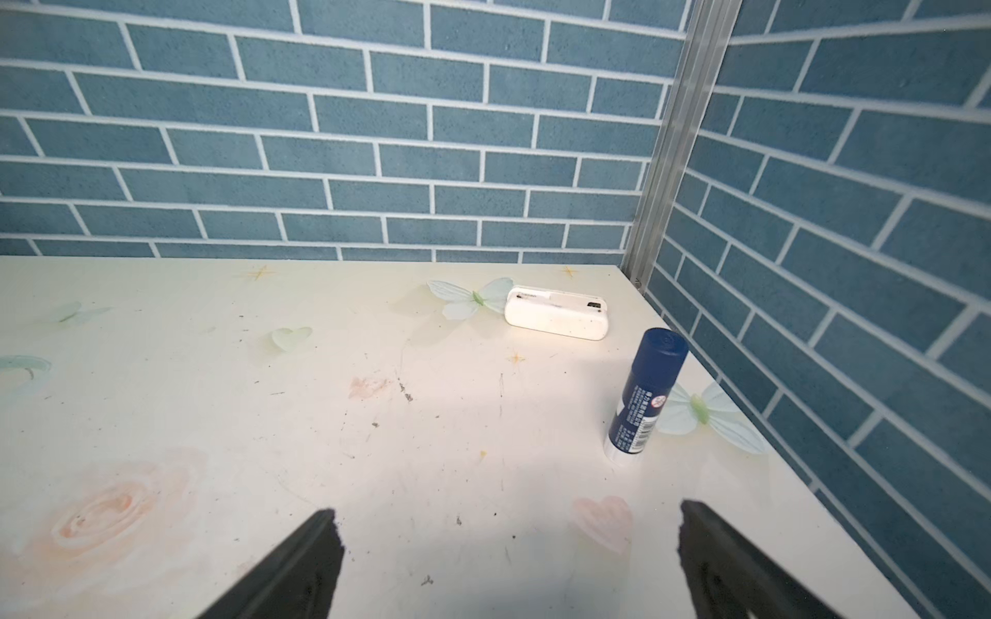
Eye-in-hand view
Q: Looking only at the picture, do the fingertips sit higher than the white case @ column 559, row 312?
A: No.
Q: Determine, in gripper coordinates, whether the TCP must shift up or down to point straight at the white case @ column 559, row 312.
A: It's down in the gripper's frame.
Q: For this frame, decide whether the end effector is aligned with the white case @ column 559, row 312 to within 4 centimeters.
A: no
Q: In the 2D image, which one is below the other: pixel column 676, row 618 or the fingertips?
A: In the 2D image, pixel column 676, row 618 is below the fingertips.
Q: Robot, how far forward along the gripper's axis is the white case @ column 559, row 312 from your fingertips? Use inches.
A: That'd be 10.2 inches.
